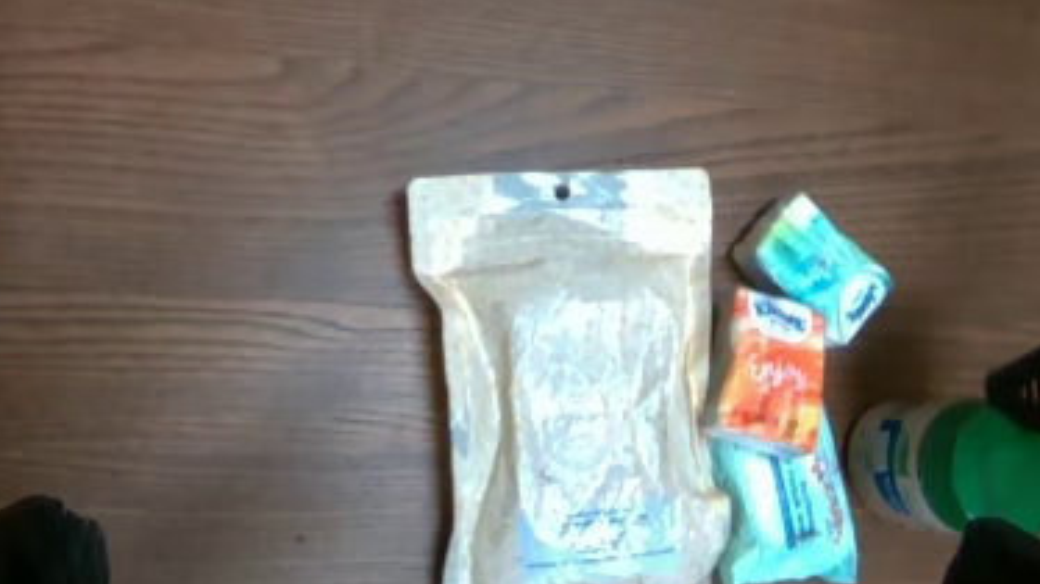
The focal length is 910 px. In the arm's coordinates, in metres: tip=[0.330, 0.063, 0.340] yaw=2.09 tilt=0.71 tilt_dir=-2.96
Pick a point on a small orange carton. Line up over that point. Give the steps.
Small orange carton: at (768, 401)
Spot straight below the gripper: (308, 448)
Error right in the image ≈ 0.215 m
Error up in the image ≈ 0.025 m
Image right, in the arm's axes = (cos(yaw), sin(yaw)) = (cos(2.09), sin(2.09)) = (-0.496, 0.868)
Image up, in the arm's axes = (-sin(yaw), cos(yaw)) = (-0.868, -0.496)
Move = error right × image right + error up × image up = 0.215 × (-0.496, 0.868) + 0.025 × (-0.868, -0.496) = (-0.128, 0.174) m
Goal = tip + move = (0.330, 0.063) + (-0.128, 0.174) = (0.202, 0.237) m
Length of the move = √((-0.128)² + 0.174²) = 0.216 m
Lined up to begin with (within 0.02 m)? 0.216 ≥ 0.02, so no
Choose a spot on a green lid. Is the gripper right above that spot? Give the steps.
Green lid: at (991, 463)
Spot straight below the gripper: (308, 448)
Error right in the image ≈ 0.304 m
Error up in the image ≈ -0.003 m
Image right, in the arm's axes = (cos(yaw), sin(yaw)) = (cos(2.09), sin(2.09)) = (-0.496, 0.868)
Image up, in the arm's axes = (-sin(yaw), cos(yaw)) = (-0.868, -0.496)
Move = error right × image right + error up × image up = 0.304 × (-0.496, 0.868) + (-0.003) × (-0.868, -0.496) = (-0.148, 0.265) m
Goal = tip + move = (0.330, 0.063) + (-0.148, 0.265) = (0.182, 0.328) m
Length of the move = √((-0.148)² + 0.265²) = 0.304 m
Lined up (within 0.02 m)? 0.304 ≥ 0.02, so no
